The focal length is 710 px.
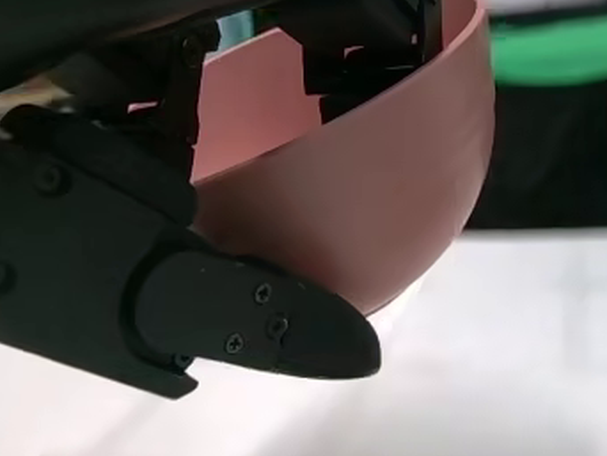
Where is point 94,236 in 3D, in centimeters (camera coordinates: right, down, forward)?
(-2.5, 0.1, 8.8)

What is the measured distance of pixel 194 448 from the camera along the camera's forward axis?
278mm

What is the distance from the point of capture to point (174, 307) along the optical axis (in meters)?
0.096

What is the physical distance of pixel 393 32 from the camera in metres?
0.123

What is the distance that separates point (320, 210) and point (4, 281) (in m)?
0.055

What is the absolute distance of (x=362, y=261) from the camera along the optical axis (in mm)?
132

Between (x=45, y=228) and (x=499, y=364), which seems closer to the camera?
(x=45, y=228)

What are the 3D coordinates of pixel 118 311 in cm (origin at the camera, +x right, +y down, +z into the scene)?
(-2.3, 1.0, 9.2)

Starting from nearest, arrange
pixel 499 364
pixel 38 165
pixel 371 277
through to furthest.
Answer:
pixel 38 165
pixel 371 277
pixel 499 364

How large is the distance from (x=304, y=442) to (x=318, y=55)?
0.180 m

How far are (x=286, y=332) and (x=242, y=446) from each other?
180 millimetres

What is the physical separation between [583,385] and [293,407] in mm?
117

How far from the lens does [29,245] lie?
0.083 metres

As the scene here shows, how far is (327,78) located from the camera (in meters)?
0.137

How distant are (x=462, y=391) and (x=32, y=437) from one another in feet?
0.573

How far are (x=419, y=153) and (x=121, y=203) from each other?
0.059m

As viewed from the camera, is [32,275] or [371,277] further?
[371,277]

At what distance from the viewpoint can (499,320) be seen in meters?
0.351

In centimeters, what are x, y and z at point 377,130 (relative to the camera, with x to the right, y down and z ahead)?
(1.3, -1.7, 11.9)

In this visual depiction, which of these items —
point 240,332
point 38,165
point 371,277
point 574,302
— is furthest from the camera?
point 574,302

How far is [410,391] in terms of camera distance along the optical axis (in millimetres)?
298

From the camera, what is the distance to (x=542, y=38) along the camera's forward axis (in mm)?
771

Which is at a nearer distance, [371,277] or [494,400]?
[371,277]
